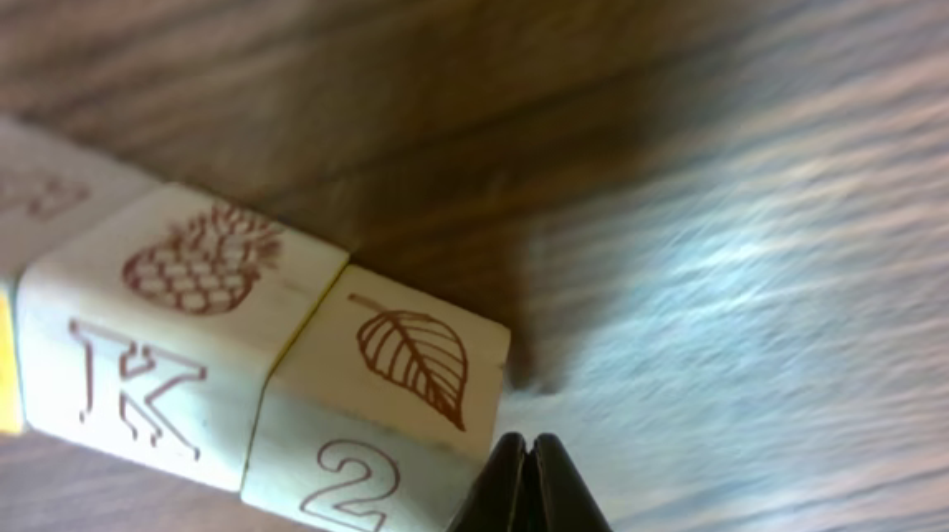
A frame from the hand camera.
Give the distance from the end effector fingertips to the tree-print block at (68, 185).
approx 0.085 meters
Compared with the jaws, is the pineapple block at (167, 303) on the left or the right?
My answer: left.
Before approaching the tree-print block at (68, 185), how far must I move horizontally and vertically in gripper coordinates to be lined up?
The gripper should go 0.069 meters left and 0.049 meters up.
